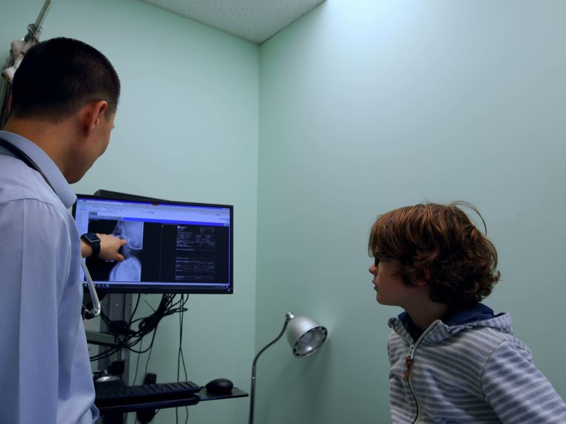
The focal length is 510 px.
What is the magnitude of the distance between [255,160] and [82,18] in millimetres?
1101

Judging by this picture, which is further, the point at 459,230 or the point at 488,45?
the point at 488,45

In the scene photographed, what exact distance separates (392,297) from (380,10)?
1.48m

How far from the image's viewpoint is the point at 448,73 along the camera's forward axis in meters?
1.89

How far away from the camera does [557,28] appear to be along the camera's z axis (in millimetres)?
1560

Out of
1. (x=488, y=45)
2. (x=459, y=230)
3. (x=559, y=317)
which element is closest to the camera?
(x=459, y=230)

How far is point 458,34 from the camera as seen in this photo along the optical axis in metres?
1.86

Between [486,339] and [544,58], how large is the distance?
3.30ft

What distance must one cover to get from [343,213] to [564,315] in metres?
1.01

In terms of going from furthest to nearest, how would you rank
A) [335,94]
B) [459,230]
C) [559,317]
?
[335,94] > [559,317] > [459,230]

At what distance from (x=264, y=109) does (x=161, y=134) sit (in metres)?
0.64

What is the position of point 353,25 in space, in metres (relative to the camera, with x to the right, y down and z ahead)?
(0.33, -0.87, 2.38)

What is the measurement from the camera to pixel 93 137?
40.1 inches

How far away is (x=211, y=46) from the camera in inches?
112

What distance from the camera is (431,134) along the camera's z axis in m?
1.91

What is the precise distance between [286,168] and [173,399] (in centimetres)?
137

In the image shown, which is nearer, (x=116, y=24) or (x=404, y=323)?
(x=404, y=323)

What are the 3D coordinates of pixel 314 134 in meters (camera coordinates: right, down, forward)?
(0.16, -0.38, 2.51)

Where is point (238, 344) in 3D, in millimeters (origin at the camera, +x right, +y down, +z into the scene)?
(-228, 682, 2643)

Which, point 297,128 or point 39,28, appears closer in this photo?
point 39,28

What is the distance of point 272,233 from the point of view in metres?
2.69

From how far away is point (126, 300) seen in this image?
2.11 meters

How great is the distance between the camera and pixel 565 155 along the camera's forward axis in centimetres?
149
